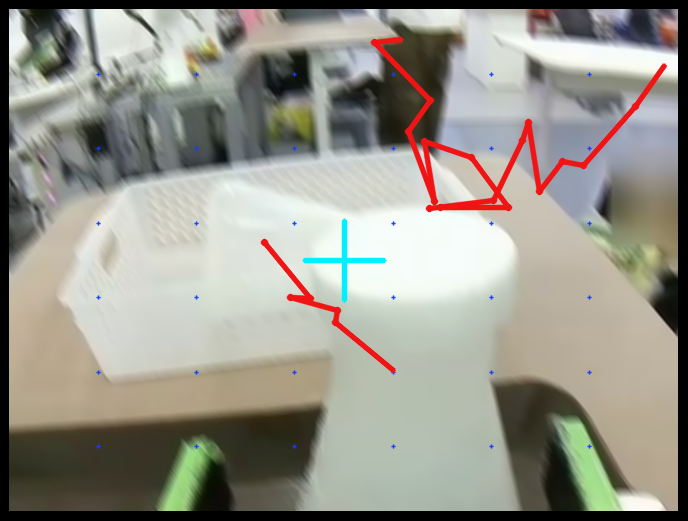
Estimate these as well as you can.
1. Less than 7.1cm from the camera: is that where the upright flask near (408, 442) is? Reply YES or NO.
NO.
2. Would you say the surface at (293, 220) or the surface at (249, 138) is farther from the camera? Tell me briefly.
It's the surface at (249, 138).
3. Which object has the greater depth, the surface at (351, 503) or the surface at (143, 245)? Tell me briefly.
Farther: the surface at (143, 245)
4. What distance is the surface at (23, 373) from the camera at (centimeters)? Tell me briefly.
I'd say 38.5cm.
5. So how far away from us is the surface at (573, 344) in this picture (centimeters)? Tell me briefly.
The surface at (573, 344) sits about 37.4cm away.
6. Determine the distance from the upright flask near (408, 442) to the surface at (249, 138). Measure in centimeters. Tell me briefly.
My estimate is 228.6cm.
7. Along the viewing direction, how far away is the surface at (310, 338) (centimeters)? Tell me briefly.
Its depth is about 37.3cm.
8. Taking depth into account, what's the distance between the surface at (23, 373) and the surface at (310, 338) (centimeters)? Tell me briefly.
About 22.7cm, straight-line.
